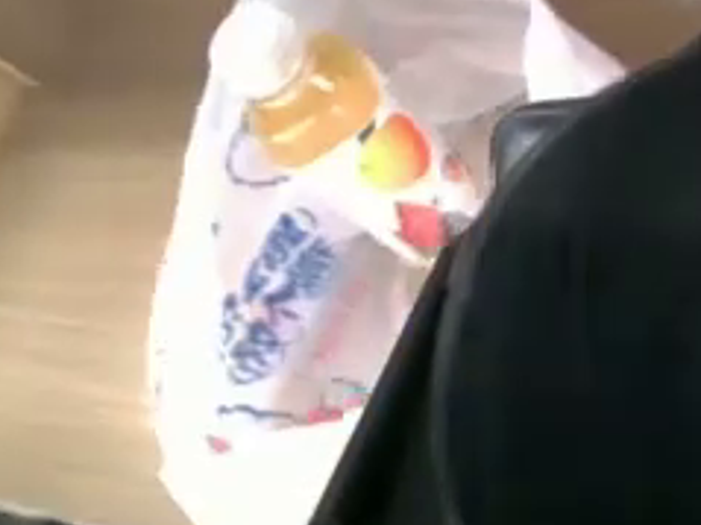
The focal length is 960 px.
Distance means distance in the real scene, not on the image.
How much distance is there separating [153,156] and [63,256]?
10.0cm

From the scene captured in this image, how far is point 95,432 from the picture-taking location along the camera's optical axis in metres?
0.677

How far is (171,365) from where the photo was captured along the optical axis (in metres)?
0.463

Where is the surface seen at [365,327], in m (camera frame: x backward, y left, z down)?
(-0.567, -0.010, 0.037)

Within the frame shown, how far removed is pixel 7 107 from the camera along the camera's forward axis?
0.906m

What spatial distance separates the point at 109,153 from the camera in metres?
0.799

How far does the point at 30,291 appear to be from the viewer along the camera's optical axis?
0.782 m

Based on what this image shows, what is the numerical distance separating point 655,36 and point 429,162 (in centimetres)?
16.2

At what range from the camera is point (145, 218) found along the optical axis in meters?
0.743

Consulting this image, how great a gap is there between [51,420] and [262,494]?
33.2 cm

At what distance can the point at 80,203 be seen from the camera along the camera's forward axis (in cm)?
79.3

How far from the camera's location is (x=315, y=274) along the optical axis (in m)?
0.583

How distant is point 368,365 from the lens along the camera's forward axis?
55.7 centimetres

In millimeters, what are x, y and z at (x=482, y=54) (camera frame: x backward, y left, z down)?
(-510, -70, -110)

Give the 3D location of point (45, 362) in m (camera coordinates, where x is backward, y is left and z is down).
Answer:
(-0.737, 0.207, 0.071)
